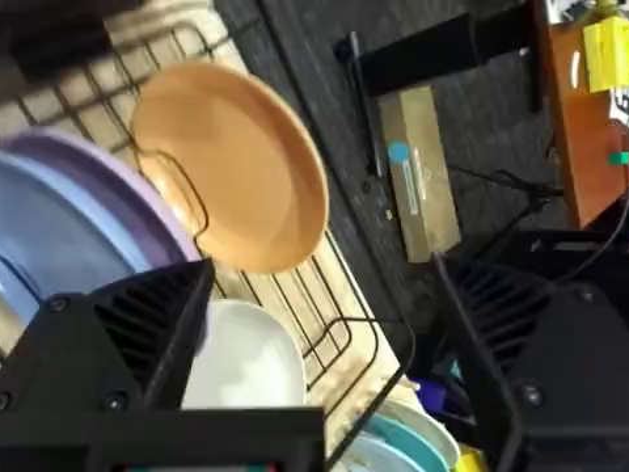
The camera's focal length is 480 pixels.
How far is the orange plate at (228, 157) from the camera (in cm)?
34.6
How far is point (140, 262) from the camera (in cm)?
24.6
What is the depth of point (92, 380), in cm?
12.2
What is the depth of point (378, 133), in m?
1.77
